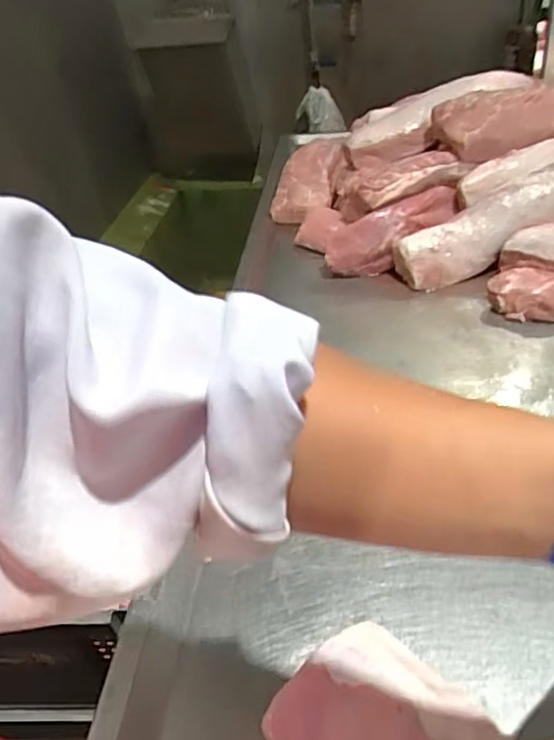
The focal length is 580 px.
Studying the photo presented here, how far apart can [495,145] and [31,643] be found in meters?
1.092

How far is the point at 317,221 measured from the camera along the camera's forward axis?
3.950 feet

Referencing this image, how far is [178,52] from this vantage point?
6.868ft

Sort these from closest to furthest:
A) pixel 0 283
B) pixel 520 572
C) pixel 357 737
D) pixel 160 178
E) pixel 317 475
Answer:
pixel 0 283
pixel 317 475
pixel 357 737
pixel 520 572
pixel 160 178

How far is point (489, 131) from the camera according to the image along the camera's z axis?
105.7cm

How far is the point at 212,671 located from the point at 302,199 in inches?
40.40

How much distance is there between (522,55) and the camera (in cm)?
216.5

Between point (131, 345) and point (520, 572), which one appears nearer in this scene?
point (131, 345)

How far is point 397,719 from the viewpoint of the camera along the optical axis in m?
0.401

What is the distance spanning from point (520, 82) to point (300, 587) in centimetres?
106.2

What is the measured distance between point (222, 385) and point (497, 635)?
421 mm

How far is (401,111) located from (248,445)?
47.76 inches

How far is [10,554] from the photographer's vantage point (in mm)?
234

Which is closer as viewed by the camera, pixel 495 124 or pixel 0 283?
pixel 0 283

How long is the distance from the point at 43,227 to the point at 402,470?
17.5 cm

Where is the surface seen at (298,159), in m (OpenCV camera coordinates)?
(0.055, -0.504, 1.446)

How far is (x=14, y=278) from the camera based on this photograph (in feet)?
0.727

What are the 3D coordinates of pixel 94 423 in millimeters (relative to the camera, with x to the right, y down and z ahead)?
(-70, 21, 230)

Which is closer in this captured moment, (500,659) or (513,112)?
(500,659)

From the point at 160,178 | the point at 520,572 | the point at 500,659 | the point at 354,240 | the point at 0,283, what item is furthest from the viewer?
the point at 160,178

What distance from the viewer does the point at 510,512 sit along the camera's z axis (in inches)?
8.92

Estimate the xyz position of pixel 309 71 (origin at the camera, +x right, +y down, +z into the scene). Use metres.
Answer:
(0.133, -1.155, 2.353)

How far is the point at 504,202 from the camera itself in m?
1.024
